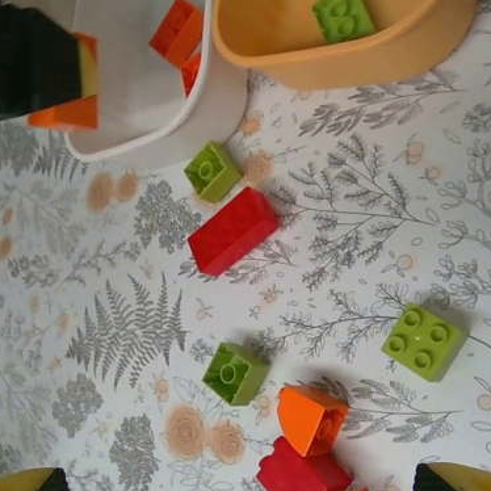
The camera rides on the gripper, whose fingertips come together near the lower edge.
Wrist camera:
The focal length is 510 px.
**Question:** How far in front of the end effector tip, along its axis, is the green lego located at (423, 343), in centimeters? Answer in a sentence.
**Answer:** The along-axis distance from the fingertips to the green lego located at (423, 343) works out to 16.4 centimeters.

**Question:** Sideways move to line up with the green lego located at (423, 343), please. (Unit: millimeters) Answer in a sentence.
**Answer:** For the fingers to line up with the green lego located at (423, 343), the hand should shift 99 millimeters right.

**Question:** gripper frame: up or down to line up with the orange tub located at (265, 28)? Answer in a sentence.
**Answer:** For pointing at the orange tub located at (265, 28), the required vertical shift in gripper coordinates is up.

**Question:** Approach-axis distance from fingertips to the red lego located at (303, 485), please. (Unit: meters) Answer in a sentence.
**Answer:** In the gripper's forward direction, the gap from the tips to the red lego located at (303, 485) measures 0.144 meters.

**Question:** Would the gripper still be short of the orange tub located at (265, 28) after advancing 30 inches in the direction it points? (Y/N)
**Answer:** N.

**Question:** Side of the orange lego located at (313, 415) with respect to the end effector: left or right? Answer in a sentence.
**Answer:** Relative to the gripper, the orange lego located at (313, 415) is on the right.

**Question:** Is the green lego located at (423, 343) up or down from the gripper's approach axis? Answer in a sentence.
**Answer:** To aim directly at the green lego located at (423, 343), the end effector must shift, in its own frame, down.

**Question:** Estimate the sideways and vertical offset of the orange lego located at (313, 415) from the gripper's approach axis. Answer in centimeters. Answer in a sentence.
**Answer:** The alignment correction needed for the orange lego located at (313, 415) in gripper coordinates is 4.3 centimeters right and 11.3 centimeters down.

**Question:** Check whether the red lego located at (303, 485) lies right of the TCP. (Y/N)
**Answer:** Y.

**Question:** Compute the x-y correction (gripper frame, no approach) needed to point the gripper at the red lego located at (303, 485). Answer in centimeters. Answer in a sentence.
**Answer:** To line the gripper up with the red lego located at (303, 485) in its own frame, it should move 3.8 centimeters right and 14.6 centimeters down.

